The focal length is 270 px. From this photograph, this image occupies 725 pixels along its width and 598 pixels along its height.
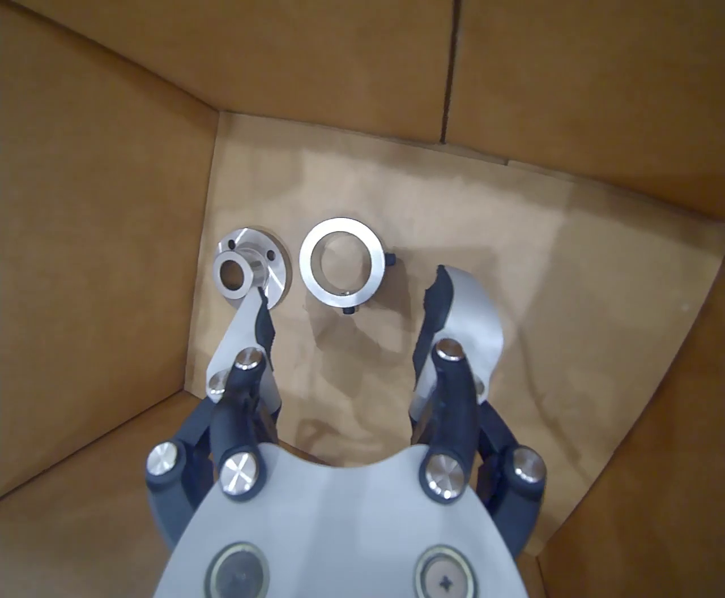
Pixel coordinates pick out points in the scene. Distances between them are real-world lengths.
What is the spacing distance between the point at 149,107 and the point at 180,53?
0.144 ft

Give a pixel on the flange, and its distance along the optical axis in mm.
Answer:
(272, 277), 173 mm

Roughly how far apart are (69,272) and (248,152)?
11.5cm

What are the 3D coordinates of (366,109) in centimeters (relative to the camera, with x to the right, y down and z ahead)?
(0.6, -8.0, 11.7)

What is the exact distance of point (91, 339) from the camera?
145mm

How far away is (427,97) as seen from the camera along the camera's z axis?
0.308 ft

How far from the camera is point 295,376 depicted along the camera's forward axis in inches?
7.37

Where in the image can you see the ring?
(310, 265)

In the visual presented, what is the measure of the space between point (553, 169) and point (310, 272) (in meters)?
0.13

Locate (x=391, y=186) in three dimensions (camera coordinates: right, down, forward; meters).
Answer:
(0.021, -0.057, 0.147)

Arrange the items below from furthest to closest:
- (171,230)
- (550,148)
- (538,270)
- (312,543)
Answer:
(171,230) → (538,270) → (550,148) → (312,543)

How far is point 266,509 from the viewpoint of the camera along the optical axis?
0.172ft

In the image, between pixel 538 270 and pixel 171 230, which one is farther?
pixel 171 230

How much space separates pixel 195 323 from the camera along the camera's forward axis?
0.21 meters

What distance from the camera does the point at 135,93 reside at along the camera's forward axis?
0.12 m

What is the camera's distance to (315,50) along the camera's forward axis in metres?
0.08

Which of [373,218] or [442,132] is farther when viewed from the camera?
[373,218]

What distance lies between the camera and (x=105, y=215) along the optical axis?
0.430 ft

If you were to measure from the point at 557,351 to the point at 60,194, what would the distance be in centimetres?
24.8
